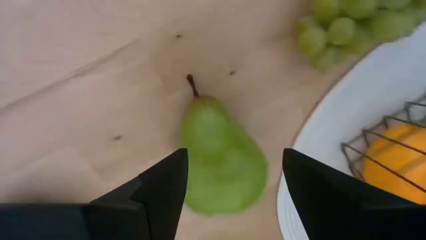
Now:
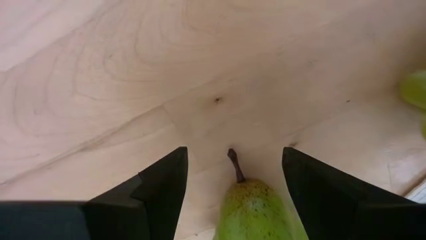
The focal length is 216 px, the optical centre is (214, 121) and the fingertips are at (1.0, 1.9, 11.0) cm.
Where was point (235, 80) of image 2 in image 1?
[189, 22]
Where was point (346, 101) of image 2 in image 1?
[261, 40]
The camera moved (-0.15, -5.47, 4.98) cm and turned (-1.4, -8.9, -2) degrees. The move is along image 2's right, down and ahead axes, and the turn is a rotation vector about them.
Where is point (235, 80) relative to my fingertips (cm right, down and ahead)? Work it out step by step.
Same point in image 1: (189, 22)
Lens distortion: small
Corrected for the turn = (189, 22) rotated by (1.4, 8.9, 2) degrees = (226, 16)
Disparity in y = 16 − 80 = -64 px
Pixels from centre = 16 − 121 = -105 px
Depth = (focal length × move down − pixels from centre × move ahead) / disparity = (216 × (-5.47) − (-105) × 4.98) / (-64) = (-1181.52 − (-522.9)) / (-64) = -658.62 / (-64) = 10.3 cm
Right of the camera = (x − centre x) × depth / focal length = (235 − 214) × 10.3 / 216 = 1.0 cm
Down from the camera = (y − centre y) × depth / focal length = (80 − 121) × 10.3 / 216 = -2.0 cm
From the fingertips = (right, down, depth) − fingertips = (1.0, -2.0, 10.3) − (1.0, 1.9, 11.0) = (0.0, -3.9, -0.7) cm
Would closing now pinch that exact spot? no
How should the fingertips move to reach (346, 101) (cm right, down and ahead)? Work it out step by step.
Same point in image 1: (261, 40)
Lens distortion: small
Corrected for the turn = (261, 40) rotated by (1.4, 8.9, 2) degrees = (301, 32)
Disparity in y = 32 − 101 = -69 px
Pixels from centre = 32 − 121 = -89 px
Depth = (focal length × move down − pixels from centre × move ahead) / disparity = (216 × (-5.47) − (-89) × 4.98) / (-69) = (-1181.52 − (-443.22)) / (-69) = -738.3 / (-69) = 10.7 cm
Right of the camera = (x − centre x) × depth / focal length = (346 − 214) × 10.7 / 216 = 6.5 cm
Down from the camera = (y − centre y) × depth / focal length = (101 − 121) × 10.7 / 216 = -1.0 cm
From the fingertips = (right, down, depth) − fingertips = (6.5, -1.0, 10.7) − (1.0, 1.9, 11.0) = (5.5, -2.9, -0.3) cm
Would closing now pinch that exact spot? no
